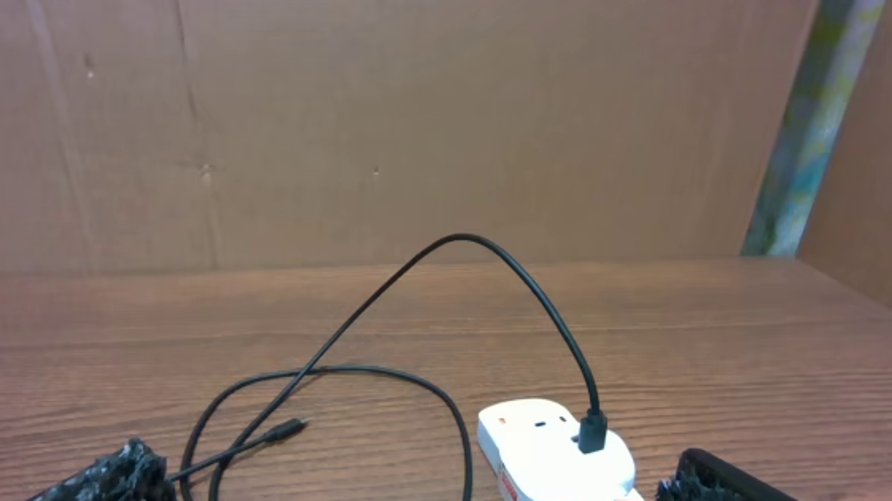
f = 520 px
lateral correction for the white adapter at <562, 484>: Right: 0.069 meters
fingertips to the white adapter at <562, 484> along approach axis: 0.125 meters
